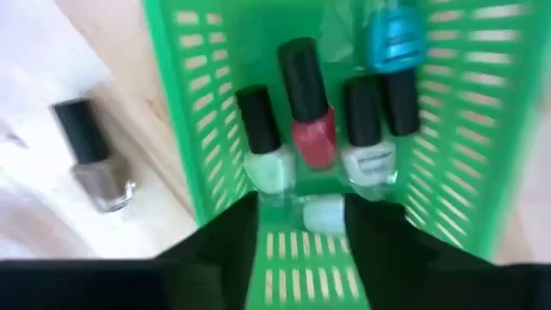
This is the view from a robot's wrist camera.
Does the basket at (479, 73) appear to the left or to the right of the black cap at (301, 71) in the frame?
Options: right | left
right
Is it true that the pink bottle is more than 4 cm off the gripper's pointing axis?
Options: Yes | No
No
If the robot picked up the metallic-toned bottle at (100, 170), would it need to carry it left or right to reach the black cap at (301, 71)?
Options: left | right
right
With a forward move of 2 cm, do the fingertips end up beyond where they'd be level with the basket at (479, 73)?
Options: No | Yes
Yes
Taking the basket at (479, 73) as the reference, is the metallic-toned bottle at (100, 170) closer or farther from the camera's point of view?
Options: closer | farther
farther
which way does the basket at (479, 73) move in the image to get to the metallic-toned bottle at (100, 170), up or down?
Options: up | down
down
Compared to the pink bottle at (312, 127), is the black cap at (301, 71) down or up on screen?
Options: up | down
up
